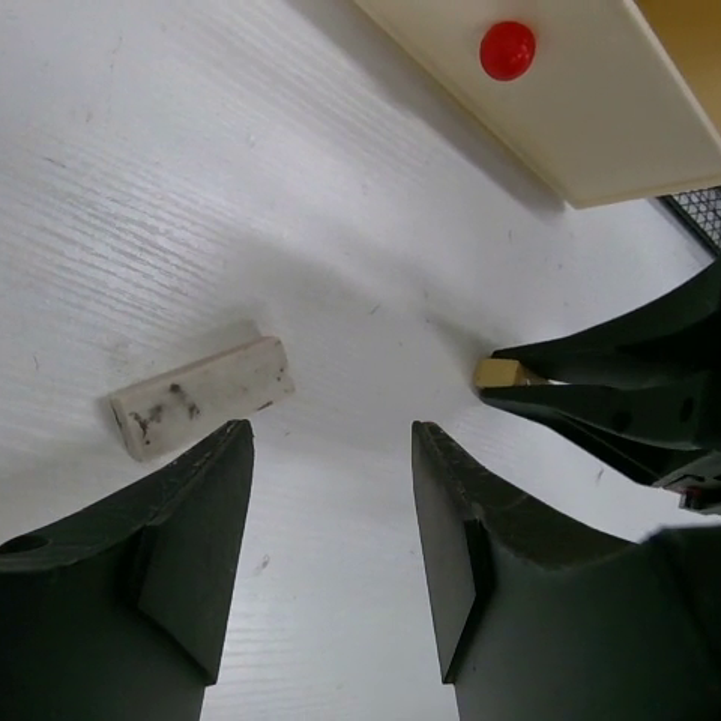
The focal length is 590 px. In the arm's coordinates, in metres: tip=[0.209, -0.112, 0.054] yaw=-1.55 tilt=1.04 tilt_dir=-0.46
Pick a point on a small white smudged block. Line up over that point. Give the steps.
Small white smudged block: at (168, 412)
Going straight down, the gripper lands at: (246, 419)
Error right in the image: about -0.025 m
Error up in the image: about 0.005 m
Image right, in the arm's axes = (cos(yaw), sin(yaw)) = (cos(-1.55), sin(-1.55)) = (0.021, -1.000)
Image up, in the arm's axes = (-sin(yaw), cos(yaw)) = (1.000, 0.021)
Move = error right * image right + error up * image up = -0.025 * (0.021, -1.000) + 0.005 * (1.000, 0.021) = (0.004, 0.025) m
Target = tip + move = (0.209, -0.112) + (0.004, 0.025) = (0.213, -0.087) m
Length of the move = sqrt(0.004^2 + 0.025^2) = 0.025 m
Lined up before moving (within 0.02 m)? 0.025 >= 0.02, so no
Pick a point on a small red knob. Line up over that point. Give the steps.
Small red knob: at (508, 45)
Going straight down, the gripper lands at: (246, 419)
Error right in the image: about 0.082 m
Error up in the image: about 0.125 m
Image right, in the arm's axes = (cos(yaw), sin(yaw)) = (cos(-1.55), sin(-1.55)) = (0.021, -1.000)
Image up, in the arm's axes = (-sin(yaw), cos(yaw)) = (1.000, 0.021)
Move = error right * image right + error up * image up = 0.082 * (0.021, -1.000) + 0.125 * (1.000, 0.021) = (0.127, -0.079) m
Target = tip + move = (0.209, -0.112) + (0.127, -0.079) = (0.336, -0.191) m
Length of the move = sqrt(0.127^2 + (-0.079)^2) = 0.150 m
Lined up before moving (within 0.02 m)? 0.150 >= 0.02, so no
